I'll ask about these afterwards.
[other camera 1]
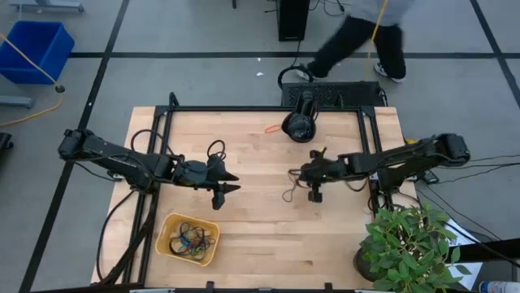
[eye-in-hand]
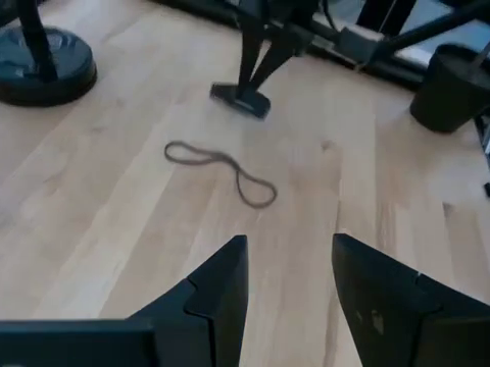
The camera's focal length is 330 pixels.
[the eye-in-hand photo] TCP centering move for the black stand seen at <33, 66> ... left by 265 mm and up by 57 mm
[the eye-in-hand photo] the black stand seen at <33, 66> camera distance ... 370 mm
